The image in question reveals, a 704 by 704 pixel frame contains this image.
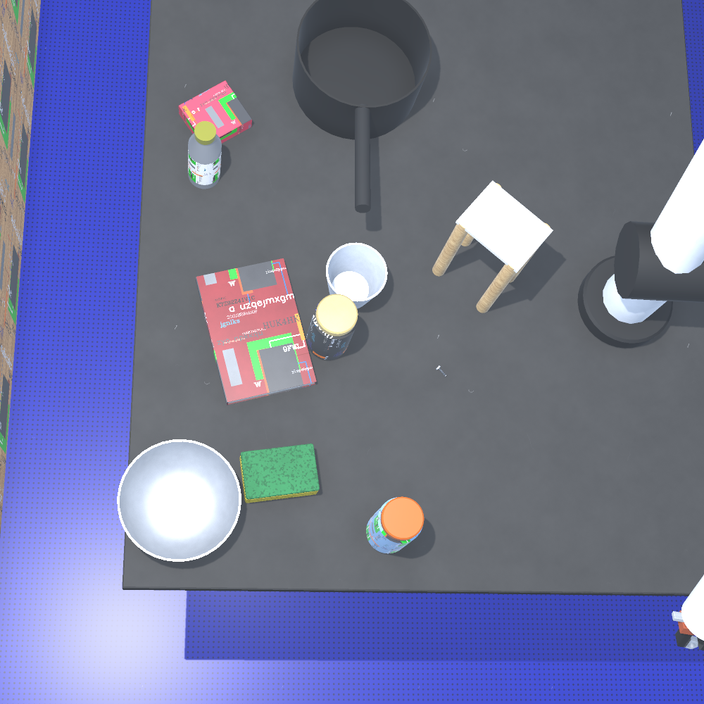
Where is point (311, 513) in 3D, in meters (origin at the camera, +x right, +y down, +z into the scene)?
(-0.057, 0.226, 1.766)

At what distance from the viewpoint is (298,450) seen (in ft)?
5.742

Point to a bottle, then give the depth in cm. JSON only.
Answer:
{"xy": [204, 155], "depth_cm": 177.2}

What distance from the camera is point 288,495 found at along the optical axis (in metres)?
1.750

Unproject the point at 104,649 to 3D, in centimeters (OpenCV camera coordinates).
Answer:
(-49.8, 59.9, 254.3)

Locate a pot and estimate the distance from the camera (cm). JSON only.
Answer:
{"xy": [360, 71], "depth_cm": 195.8}

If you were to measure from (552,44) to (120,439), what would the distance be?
4.053ft

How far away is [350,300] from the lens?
1.718 meters

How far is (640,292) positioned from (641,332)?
17.9cm

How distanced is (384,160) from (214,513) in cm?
59.6

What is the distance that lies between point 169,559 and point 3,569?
1.021m

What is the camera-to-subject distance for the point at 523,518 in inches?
70.94

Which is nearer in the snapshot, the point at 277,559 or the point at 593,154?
the point at 277,559

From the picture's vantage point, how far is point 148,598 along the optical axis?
2.581 m

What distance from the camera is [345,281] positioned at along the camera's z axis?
186.1cm

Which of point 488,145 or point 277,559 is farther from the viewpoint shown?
point 488,145

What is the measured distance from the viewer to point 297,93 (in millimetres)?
1915

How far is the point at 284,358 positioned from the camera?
5.915 feet
